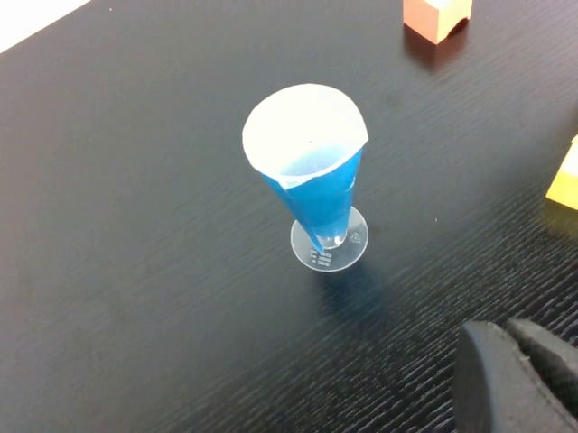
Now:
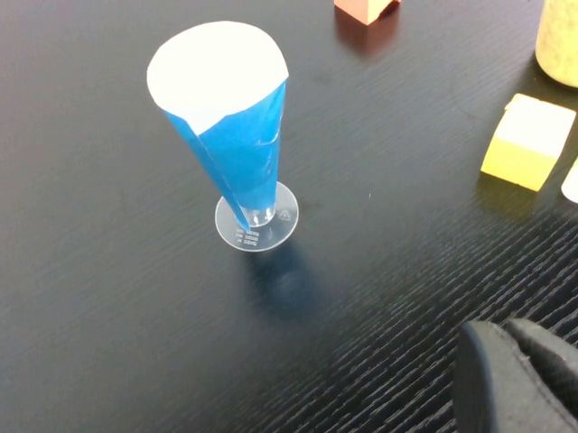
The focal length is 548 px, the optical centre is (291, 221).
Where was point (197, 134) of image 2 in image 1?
[285, 189]
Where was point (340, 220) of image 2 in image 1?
[407, 243]
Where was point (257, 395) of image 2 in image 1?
[332, 405]
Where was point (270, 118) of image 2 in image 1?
[348, 175]
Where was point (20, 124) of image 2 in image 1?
[116, 144]
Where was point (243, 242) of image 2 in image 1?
[317, 262]
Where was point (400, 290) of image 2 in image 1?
[464, 314]
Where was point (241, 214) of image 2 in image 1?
[316, 239]
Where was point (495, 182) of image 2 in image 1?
[560, 209]
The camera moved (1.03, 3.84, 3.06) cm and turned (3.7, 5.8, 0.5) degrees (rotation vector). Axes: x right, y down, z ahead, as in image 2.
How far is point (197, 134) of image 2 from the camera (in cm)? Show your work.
Match in image 1: (285, 189)
Lens distortion: small
Corrected for the turn = (285, 189) rotated by (-3.7, -5.8, -0.5) degrees = (229, 225)
Disparity in y = 225 - 134 = 91 px
Pixels from centre = 225 - 221 = 4 px
Depth = (focal length * move down - pixels from centre * move ahead) / disparity = (548 * 3.84 - 4 * 3.06) / 91 = (2104.32 - 12.24) / 91 = 2092.08 / 91 = 23.0 cm
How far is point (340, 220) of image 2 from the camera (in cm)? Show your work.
Match in image 1: (407, 243)
Lens distortion: small
Corrected for the turn = (407, 243) rotated by (-3.7, -5.8, -0.5) degrees = (351, 277)
Disparity in y = 277 - 220 = 57 px
Pixels from centre = 277 - 221 = 56 px
Depth = (focal length * move down - pixels from centre * move ahead) / disparity = (548 * 3.84 - 56 * 3.06) / 57 = (2104.32 - 171.36) / 57 = 1932.96 / 57 = 33.9 cm
